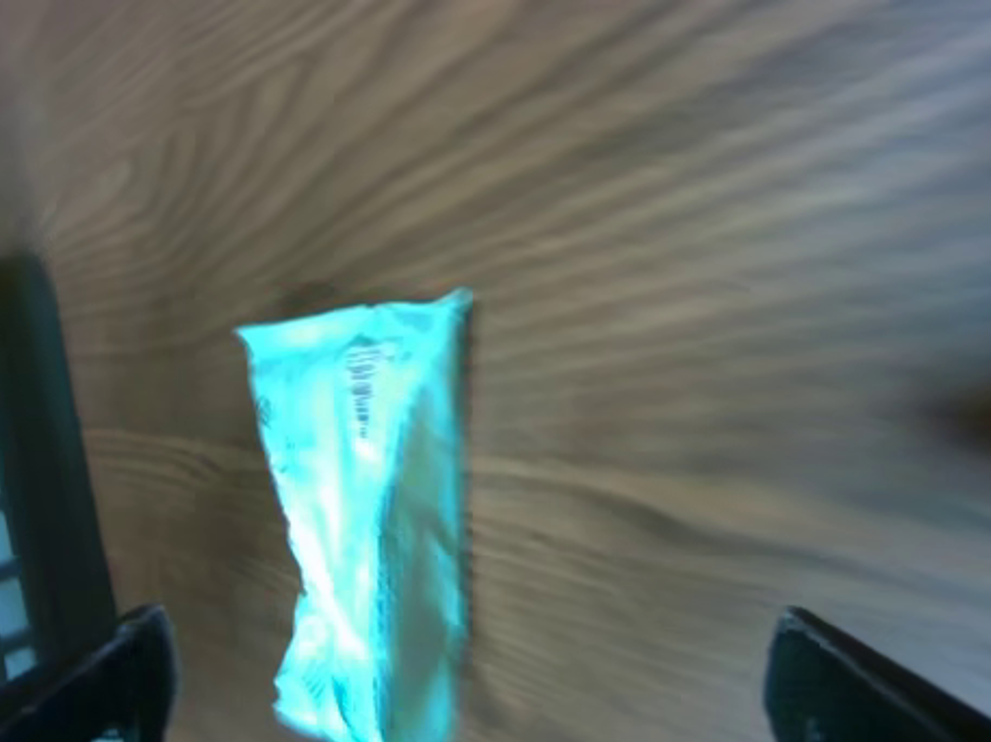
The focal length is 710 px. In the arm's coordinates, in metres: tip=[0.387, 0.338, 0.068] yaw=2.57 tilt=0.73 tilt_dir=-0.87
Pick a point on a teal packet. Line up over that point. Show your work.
Teal packet: at (354, 367)
Where the gripper would land: (693, 493)
Error right in the picture ≈ -0.083 m
Error up in the picture ≈ 0.019 m
Picture right, in the arm's axes = (cos(yaw), sin(yaw)) = (cos(2.57), sin(2.57)) = (-0.841, 0.541)
Picture up, in the arm's axes = (-sin(yaw), cos(yaw)) = (-0.541, -0.841)
Move = error right · picture right + error up · picture up = -0.083 · (-0.841, 0.541) + 0.019 · (-0.541, -0.841) = (0.060, -0.061) m
New position = tip + move = (0.387, 0.338) + (0.060, -0.061) = (0.447, 0.277) m
Length of the move = √(0.060² + (-0.061)²) = 0.086 m
Lined up before moving (within 0.02 m)? 0.086 ≥ 0.02, so no
